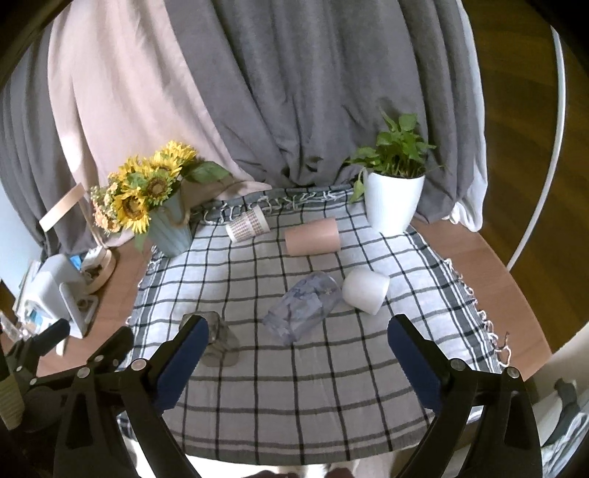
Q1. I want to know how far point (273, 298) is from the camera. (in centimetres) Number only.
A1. 41.0

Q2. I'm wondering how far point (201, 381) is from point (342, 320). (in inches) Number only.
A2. 10.0

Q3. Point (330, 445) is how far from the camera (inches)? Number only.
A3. 8.5

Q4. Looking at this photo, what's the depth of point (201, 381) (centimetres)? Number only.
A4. 29.7

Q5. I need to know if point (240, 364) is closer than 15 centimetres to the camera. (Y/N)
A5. N.

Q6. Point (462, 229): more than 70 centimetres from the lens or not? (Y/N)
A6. N.

